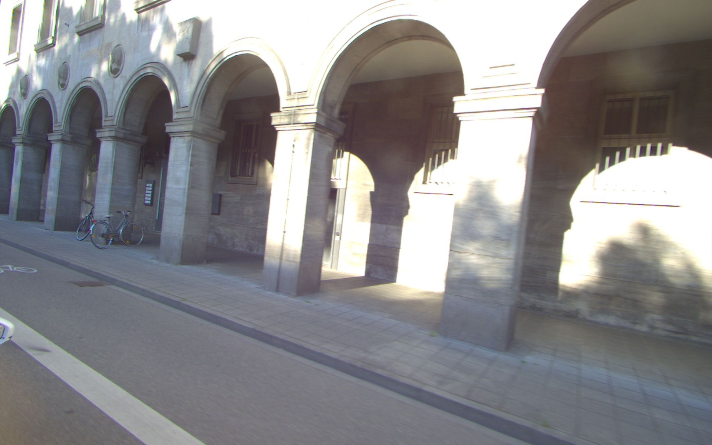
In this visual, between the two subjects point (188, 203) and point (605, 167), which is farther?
point (188, 203)

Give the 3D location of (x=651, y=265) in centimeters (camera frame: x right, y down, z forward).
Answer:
(544, 59, 676)

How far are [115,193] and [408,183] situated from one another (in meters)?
8.43

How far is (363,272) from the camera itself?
9.96m

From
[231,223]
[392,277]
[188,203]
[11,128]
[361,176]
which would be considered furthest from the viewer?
[11,128]

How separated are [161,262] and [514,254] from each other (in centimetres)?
789

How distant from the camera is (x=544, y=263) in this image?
768cm

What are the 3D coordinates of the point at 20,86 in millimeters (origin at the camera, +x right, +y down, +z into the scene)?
(-13165, -5472, 14290)

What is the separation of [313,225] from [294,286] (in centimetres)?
114

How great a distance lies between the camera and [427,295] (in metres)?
8.13

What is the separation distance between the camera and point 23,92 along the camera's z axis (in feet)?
47.0

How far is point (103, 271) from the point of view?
725 centimetres

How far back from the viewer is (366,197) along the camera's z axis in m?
10.0

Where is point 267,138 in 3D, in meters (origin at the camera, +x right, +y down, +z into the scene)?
(-2.98, -2.99, 12.09)

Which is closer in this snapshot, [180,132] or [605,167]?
[605,167]

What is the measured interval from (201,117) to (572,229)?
858cm

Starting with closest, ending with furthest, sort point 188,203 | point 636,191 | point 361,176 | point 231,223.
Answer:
point 636,191
point 188,203
point 361,176
point 231,223

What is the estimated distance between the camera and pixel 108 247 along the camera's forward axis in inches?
391

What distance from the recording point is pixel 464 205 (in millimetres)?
5180

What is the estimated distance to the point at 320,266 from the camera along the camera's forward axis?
281 inches

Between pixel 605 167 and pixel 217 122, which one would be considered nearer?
pixel 605 167

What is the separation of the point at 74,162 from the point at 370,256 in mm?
10994

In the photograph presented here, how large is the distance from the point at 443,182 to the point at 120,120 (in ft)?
30.4
